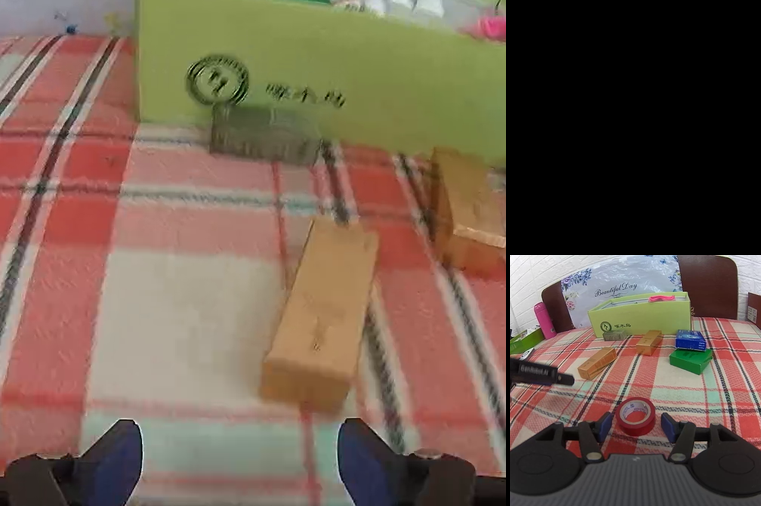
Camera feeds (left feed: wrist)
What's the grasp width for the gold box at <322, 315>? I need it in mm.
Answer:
Measured across, the gold box at <322, 315> comes to 31 mm.
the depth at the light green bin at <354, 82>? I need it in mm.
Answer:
The distance between the lens and the light green bin at <354, 82> is 296 mm.
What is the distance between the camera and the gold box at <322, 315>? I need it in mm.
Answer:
From the lens, the gold box at <322, 315> is about 203 mm away.
